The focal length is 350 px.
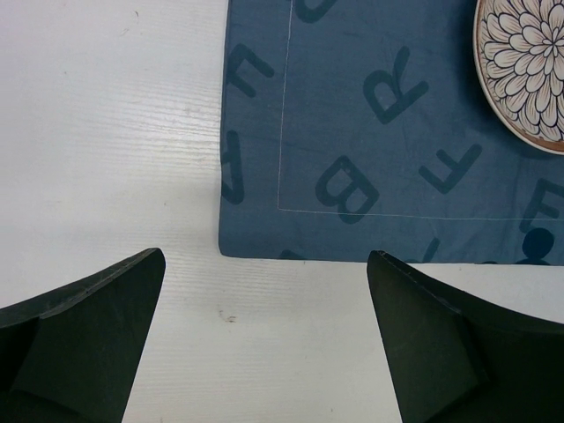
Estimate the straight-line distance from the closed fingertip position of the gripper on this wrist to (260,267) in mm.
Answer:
166

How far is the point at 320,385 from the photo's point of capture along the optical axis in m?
0.338

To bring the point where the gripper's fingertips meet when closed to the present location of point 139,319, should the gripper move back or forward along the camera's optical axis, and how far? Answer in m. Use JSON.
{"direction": "back", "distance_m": 0.026}

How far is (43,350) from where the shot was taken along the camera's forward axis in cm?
7.4

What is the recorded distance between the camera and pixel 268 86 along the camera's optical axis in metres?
0.291

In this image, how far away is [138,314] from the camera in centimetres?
12.3

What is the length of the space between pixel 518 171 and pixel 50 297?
38.8 cm

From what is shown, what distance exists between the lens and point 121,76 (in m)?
0.274

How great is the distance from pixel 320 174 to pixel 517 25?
226mm

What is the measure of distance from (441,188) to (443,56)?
0.390ft

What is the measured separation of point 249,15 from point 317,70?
0.232 ft

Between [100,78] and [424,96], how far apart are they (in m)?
0.278

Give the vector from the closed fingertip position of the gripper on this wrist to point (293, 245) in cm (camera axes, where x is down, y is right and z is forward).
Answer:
(0.9, 1.8, 16.3)

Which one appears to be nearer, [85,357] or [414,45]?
[85,357]

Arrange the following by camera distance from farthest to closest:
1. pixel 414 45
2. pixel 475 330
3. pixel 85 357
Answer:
pixel 414 45 → pixel 85 357 → pixel 475 330

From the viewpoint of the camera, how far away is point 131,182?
0.287 metres

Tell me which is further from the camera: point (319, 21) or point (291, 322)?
point (291, 322)

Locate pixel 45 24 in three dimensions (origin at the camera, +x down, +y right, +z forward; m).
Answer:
(-0.148, -0.179, 0.262)

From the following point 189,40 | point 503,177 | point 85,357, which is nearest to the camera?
point 85,357

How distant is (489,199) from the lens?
1.094ft

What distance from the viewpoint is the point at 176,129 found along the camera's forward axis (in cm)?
28.6

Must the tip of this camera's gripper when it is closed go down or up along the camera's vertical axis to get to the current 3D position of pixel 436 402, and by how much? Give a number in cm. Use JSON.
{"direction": "down", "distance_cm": 3.0}

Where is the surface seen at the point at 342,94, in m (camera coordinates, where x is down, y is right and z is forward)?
(-0.107, 0.056, 0.301)

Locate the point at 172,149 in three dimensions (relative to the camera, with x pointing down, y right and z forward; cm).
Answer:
(-5.7, -8.9, 28.7)

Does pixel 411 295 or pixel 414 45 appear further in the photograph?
pixel 414 45

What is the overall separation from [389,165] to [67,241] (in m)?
0.289

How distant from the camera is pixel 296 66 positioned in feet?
0.957
